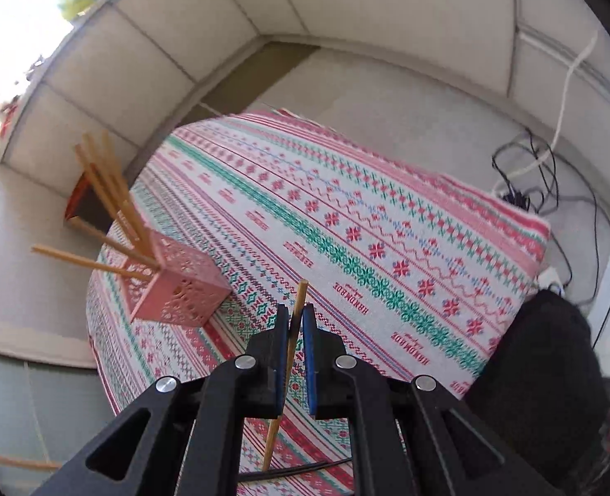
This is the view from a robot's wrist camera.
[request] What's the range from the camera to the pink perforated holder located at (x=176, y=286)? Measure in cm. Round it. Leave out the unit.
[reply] 22
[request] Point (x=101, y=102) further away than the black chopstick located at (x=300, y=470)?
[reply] yes
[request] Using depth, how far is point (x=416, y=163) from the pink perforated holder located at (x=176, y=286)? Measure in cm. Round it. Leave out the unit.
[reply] 53
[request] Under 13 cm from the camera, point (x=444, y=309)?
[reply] no
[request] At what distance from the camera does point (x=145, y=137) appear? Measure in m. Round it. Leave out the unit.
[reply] 0.94
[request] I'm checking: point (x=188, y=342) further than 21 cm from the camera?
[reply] yes
